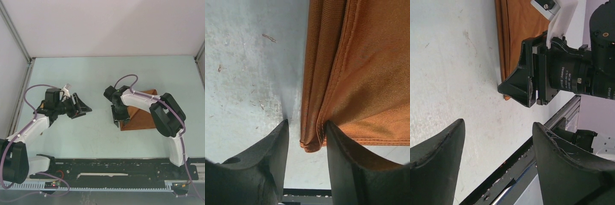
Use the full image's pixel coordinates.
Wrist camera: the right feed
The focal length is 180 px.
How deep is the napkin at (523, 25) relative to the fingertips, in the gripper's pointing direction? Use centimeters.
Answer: Roughly 26.4 cm ahead of the tips.
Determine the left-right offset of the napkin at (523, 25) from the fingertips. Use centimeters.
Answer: 4.8 cm right.
